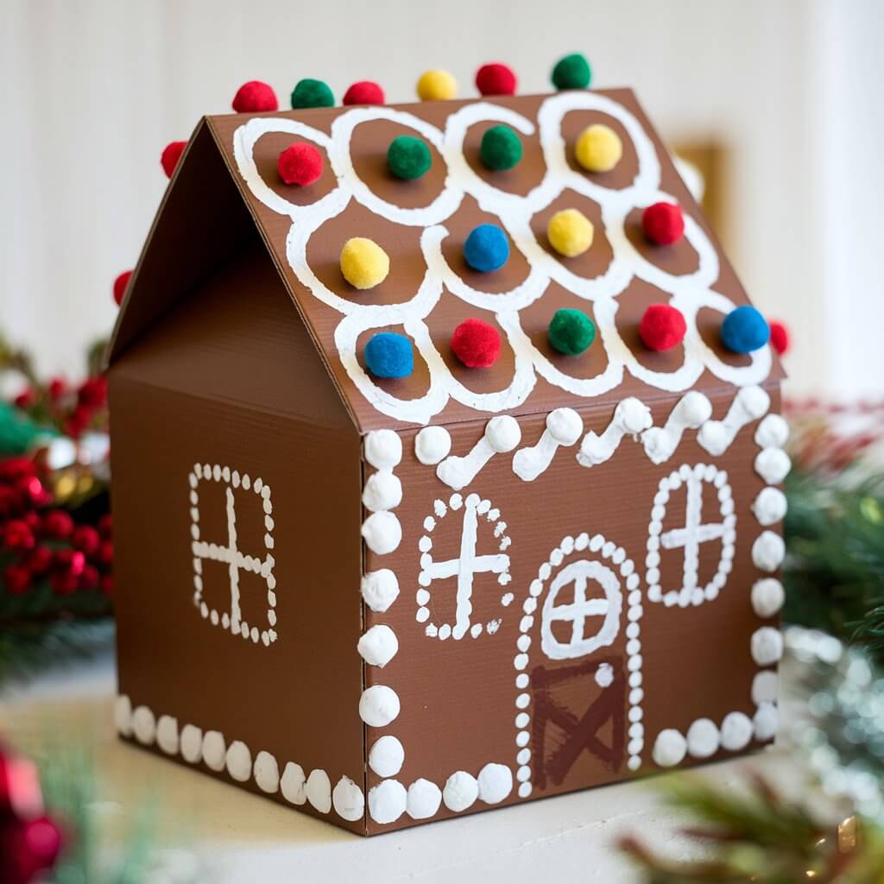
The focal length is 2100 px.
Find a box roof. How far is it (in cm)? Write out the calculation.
Pixel: (445, 269)
Edge pixels: (163, 206), (747, 301)
Size in pixels = √((747 − 163)² + (301 − 206)²) = 592 px
Actual size ≈ 16.5 cm
Depth = focal length × actual size / size in pixels = 2100 × 16.5 / 592 = 58.5 cm
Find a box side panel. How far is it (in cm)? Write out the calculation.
Pixel: (241, 592)
Edge pixels: (194, 398), (293, 805)
Size in pixels = √((293 − 194)² + (805 − 398)²) = 419 px
Actual size ≈ 11.6 cm
Depth = focal length × actual size / size in pixels = 2100 × 11.6 / 419 = 58.1 cm
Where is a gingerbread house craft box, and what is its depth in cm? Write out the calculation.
Pixel: (443, 461)
Edge pixels: (411, 105), (475, 811)
Size in pixels = √((475 − 411)² + (811 − 105)²) = 709 px
Actual size ≈ 19.6 cm
Depth = focal length × actual size / size in pixels = 2100 × 19.6 / 709 = 58.1 cm
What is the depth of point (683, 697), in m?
0.60
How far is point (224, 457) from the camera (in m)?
0.58
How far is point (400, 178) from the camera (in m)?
0.59
